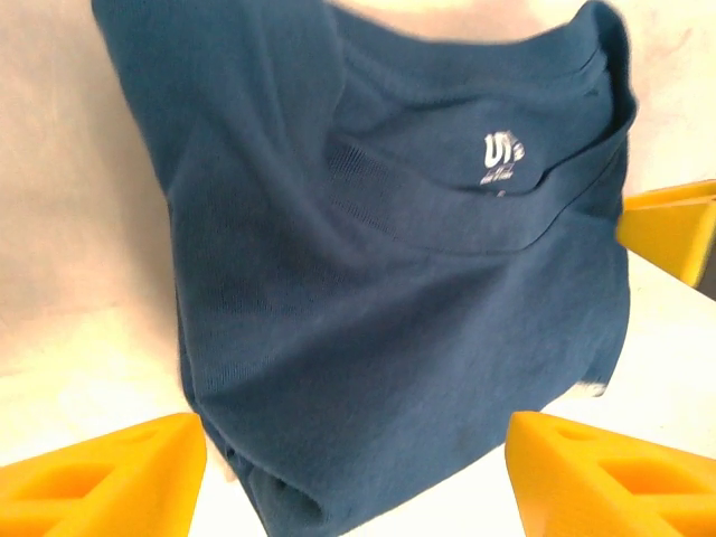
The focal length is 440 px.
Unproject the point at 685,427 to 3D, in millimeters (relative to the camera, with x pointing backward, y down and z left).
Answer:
(-430, 156, -330)

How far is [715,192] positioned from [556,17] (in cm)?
12.9

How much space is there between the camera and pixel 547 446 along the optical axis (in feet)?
0.249

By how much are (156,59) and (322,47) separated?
0.043 m

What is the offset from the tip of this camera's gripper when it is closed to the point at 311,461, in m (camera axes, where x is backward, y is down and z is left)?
(-0.027, 0.017, 0.012)

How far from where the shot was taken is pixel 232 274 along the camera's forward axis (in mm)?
117

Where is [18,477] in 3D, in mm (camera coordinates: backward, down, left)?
(-66, 31, 50)

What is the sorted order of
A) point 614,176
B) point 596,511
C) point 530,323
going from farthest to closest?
1. point 614,176
2. point 530,323
3. point 596,511

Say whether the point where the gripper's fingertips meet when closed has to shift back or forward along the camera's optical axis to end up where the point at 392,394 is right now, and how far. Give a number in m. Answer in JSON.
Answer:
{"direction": "forward", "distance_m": 0.040}

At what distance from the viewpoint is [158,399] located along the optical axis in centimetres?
13.4

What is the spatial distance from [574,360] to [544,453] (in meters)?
0.141

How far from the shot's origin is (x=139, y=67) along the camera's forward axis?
0.103 meters

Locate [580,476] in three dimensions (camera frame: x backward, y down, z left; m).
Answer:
(-0.066, 0.031, -0.035)

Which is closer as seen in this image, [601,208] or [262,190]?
[262,190]

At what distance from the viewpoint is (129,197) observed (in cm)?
12.5

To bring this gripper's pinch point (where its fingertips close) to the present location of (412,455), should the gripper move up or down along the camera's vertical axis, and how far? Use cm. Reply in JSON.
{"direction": "down", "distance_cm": 2.3}

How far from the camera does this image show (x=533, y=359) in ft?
0.595

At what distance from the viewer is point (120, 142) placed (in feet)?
0.404

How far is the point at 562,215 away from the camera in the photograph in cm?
20.3

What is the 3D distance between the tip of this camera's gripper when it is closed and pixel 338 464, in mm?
35

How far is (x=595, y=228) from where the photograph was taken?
21.8 cm

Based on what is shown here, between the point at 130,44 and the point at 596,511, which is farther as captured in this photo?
the point at 130,44

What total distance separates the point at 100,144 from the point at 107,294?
4.2 centimetres

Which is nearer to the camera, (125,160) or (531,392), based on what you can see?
(125,160)

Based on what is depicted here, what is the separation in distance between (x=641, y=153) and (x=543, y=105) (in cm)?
21.3

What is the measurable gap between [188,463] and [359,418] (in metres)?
0.054

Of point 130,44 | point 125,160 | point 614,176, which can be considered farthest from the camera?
point 614,176
